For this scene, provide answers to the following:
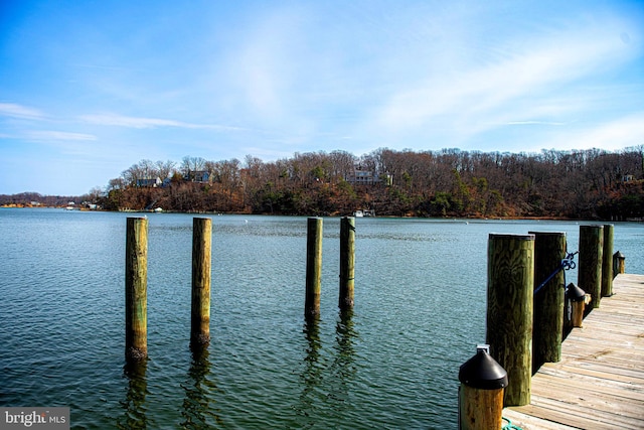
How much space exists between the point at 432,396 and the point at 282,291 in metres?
10.0

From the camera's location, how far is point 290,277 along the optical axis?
21.1 m

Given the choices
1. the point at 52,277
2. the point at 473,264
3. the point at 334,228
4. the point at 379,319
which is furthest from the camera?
the point at 334,228

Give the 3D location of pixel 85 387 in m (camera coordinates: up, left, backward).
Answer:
(-3.19, 4.39, -8.52)

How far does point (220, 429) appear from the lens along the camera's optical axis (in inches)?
284

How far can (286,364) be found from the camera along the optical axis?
10.1 meters

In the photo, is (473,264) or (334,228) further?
(334,228)

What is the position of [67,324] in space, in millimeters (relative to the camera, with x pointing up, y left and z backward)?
(-2956, 6848, -12406)

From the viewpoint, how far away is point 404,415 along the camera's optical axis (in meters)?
7.64

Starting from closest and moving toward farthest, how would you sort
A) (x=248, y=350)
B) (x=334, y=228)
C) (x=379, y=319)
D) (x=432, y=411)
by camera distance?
(x=432, y=411)
(x=248, y=350)
(x=379, y=319)
(x=334, y=228)

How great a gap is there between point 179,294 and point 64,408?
8925 millimetres

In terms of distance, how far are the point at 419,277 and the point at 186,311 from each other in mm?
12224

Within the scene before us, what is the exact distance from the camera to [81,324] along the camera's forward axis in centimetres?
1245

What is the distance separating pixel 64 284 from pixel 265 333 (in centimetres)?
1057

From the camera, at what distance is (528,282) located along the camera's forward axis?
15.4 ft

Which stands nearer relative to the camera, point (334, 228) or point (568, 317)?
point (568, 317)

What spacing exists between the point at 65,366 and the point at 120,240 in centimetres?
3473

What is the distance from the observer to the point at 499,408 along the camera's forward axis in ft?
12.8

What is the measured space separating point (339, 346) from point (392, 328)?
2.28 meters

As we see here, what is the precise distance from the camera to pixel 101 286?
18.0 meters

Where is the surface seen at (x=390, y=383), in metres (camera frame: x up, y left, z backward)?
(-3.29, -1.35, -9.02)

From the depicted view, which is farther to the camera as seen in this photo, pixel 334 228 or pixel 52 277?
pixel 334 228

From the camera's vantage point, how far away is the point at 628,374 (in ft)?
20.7
